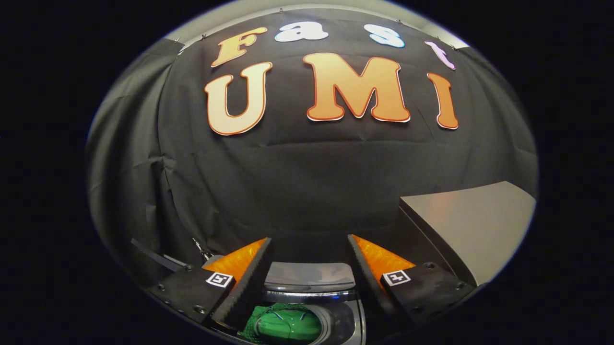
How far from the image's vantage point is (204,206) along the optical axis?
661 millimetres

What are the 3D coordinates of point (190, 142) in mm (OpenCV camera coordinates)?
(-577, -202, 570)

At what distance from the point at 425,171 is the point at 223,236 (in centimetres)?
102.6

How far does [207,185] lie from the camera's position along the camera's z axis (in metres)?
0.634

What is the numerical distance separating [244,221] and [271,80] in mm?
693

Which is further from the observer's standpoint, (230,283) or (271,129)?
(271,129)

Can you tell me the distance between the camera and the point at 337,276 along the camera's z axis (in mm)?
299

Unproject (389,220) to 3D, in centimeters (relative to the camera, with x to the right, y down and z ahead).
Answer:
(31.7, 19.2, 55.9)

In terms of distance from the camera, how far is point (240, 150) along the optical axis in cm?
55.0

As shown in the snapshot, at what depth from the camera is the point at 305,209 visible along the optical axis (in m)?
0.579

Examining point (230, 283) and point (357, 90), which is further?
point (357, 90)

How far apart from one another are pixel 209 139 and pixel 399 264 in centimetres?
74.5

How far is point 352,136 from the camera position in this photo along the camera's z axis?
0.491m

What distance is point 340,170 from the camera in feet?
1.726

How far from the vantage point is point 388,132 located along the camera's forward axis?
0.476 meters

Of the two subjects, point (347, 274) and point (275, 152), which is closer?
point (347, 274)

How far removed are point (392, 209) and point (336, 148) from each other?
343mm

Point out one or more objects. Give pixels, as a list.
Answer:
- flat grey panel (472, 225)
- washing machine (345, 316)
- green garment (283, 327)
- thin dark rod (158, 258)
